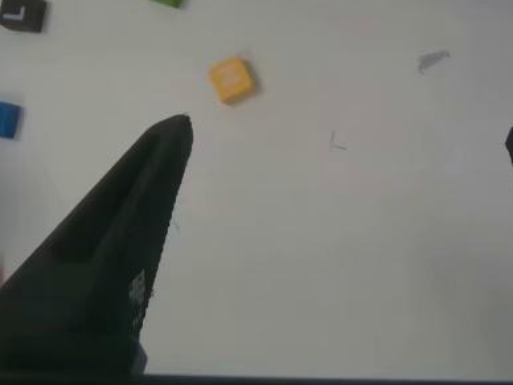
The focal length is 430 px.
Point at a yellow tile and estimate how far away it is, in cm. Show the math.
Location: (232, 80)
Edges: (222, 62), (240, 97)
Size in the image = sqrt((240 - 222)^2 + (97 - 62)^2) = 39 px
Real size ≈ 3.3 cm
Distance = focal length * real size / size in the image = 430 * 3.3 / 39 = 36.4 cm
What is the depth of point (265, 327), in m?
0.338
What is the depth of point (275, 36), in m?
0.365
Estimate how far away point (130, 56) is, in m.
0.369
